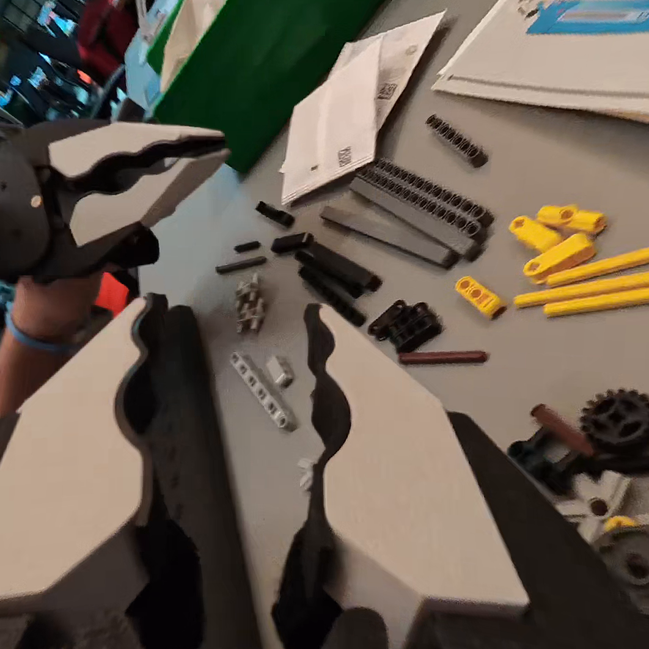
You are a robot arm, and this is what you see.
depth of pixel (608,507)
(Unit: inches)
about 6.4 in
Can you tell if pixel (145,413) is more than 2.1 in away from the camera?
yep
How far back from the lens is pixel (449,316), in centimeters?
about 24.1 cm
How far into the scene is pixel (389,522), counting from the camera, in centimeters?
about 7.3 cm
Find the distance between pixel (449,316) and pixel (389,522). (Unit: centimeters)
about 17.6 cm
